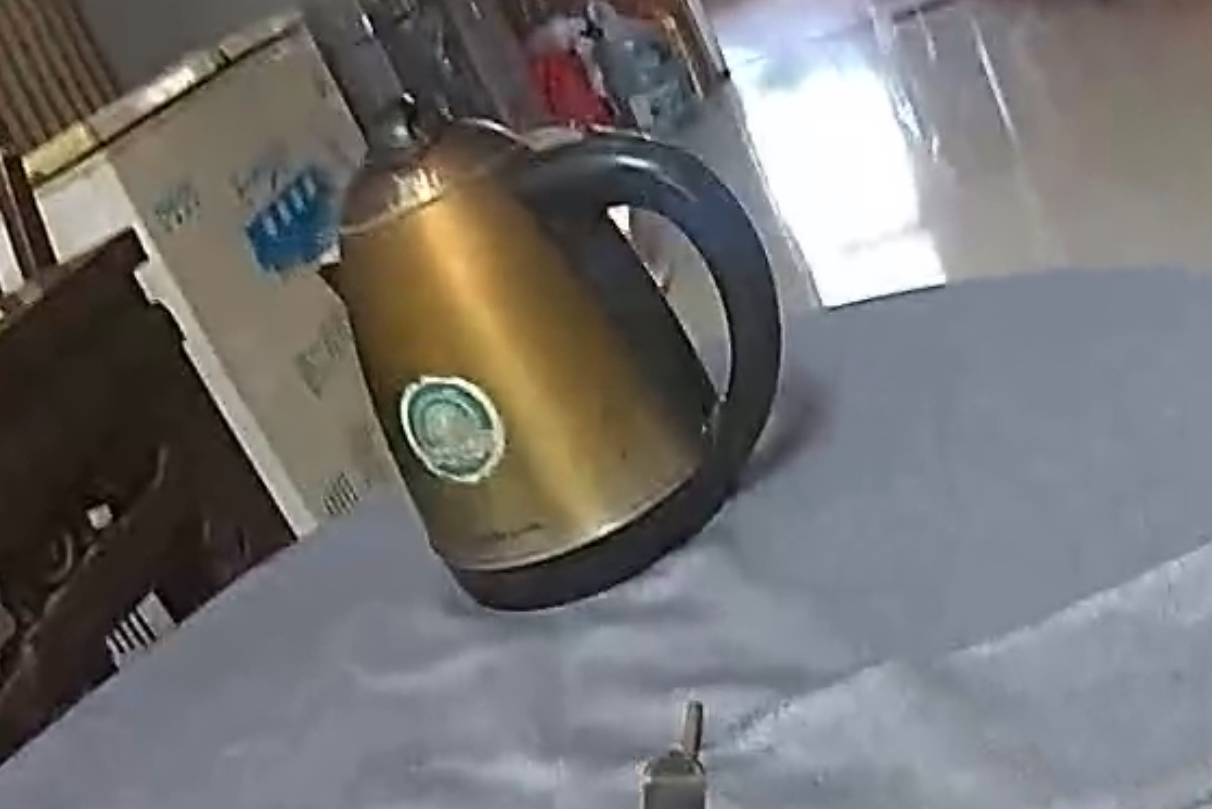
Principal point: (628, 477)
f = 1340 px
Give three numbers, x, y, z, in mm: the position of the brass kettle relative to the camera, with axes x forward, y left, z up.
581, 50, 68
